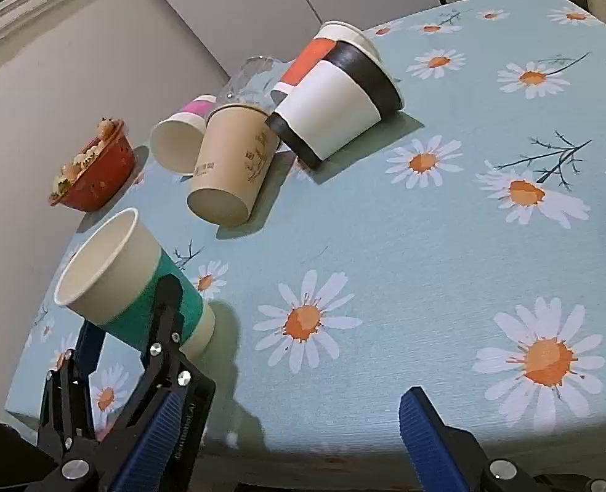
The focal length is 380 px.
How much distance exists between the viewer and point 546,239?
16.6cm

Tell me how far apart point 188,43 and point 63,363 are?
1658 mm

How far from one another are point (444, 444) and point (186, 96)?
1.555m

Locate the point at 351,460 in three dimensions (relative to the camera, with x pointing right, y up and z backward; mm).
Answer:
(25, -103, -161)

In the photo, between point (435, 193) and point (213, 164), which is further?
point (213, 164)

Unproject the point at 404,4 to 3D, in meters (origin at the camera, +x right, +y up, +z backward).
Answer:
(0.421, 1.017, -1.296)

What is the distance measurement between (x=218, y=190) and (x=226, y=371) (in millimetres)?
129

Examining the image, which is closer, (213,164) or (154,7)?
(213,164)

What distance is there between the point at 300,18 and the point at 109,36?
0.769m

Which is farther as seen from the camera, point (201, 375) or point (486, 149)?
point (486, 149)

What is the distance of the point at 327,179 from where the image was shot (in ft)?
0.933

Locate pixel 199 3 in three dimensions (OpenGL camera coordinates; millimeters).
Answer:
(-422, 1073, -1356)

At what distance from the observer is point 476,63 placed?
291mm

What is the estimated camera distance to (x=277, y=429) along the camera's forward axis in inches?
6.96

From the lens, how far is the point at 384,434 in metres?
0.150

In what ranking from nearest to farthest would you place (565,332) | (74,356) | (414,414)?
(414,414) < (565,332) < (74,356)

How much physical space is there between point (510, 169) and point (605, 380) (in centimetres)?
13.5

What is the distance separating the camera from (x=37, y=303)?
2.288 ft

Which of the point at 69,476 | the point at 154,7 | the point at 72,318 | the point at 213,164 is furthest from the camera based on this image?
the point at 154,7

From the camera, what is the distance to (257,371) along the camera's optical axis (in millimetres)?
206

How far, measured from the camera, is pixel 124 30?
113.6cm

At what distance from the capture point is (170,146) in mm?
396

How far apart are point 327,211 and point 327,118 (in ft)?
0.224
